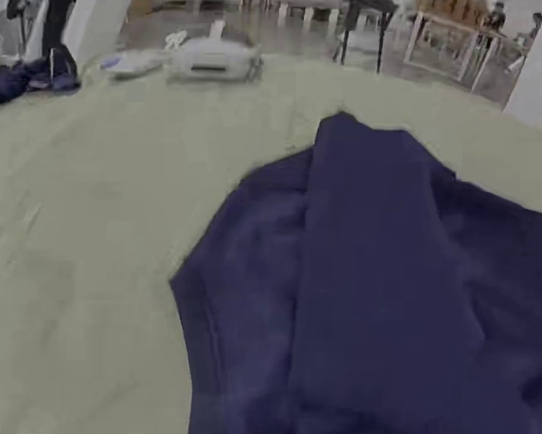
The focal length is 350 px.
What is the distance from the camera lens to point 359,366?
8.49 inches

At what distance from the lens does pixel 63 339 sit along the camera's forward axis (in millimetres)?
241

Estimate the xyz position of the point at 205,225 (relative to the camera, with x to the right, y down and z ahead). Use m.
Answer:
(-0.065, 0.007, 0.349)

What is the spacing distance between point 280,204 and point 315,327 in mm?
152

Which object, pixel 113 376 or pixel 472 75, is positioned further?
pixel 472 75

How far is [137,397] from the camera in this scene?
0.686ft

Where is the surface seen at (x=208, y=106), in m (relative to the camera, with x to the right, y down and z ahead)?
(-0.110, -0.191, 0.598)

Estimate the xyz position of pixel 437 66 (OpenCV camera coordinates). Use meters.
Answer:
(2.054, -2.119, 4.145)

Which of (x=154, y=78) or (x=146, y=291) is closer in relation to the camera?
(x=146, y=291)

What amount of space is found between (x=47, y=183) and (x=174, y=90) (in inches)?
13.26

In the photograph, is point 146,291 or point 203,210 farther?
point 203,210

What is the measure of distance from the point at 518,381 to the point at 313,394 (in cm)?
17.3

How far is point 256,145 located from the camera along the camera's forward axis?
488 mm

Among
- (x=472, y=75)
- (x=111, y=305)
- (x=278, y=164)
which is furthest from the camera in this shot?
(x=472, y=75)

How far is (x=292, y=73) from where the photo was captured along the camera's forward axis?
32.46 inches

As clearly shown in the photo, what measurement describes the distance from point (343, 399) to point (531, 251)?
0.33 meters

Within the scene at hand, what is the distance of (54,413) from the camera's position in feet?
0.64

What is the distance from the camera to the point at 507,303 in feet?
0.93

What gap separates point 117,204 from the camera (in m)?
0.37

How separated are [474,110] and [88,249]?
98.5 centimetres

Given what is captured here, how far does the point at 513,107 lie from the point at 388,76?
785 mm

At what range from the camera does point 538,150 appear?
2.382ft

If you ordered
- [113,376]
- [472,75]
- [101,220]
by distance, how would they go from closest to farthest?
1. [113,376]
2. [101,220]
3. [472,75]
